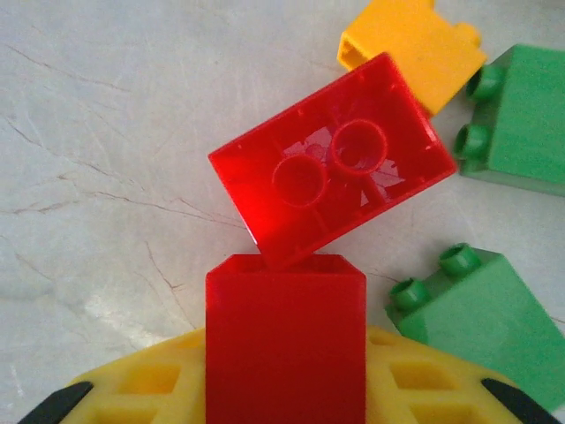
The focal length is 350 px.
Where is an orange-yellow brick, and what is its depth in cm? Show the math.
Position in the image: (438, 55)
Edges: (357, 17), (470, 78)
Size in the image = √((470 − 357)² + (78 − 17)²) = 128 px
Real size ≈ 3.2 cm
Distance = focal length × real size ÷ size in the image = 350 × 3.2 ÷ 128 = 8.8 cm
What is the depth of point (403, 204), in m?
0.10
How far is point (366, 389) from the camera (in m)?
0.07
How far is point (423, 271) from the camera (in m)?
0.10
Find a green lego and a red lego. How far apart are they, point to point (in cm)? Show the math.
Green lego: pixel (510, 145), depth ≈ 8.4 cm
Red lego: pixel (287, 330), depth ≈ 6.8 cm
Offset across the image ≈ 6.8 cm
Depth offset = 8.4 − 6.8 = 1.6 cm
Straight-line distance = √(offset across the image² + depth offset²) = √(6.8² + 1.6²) = 7.0 cm
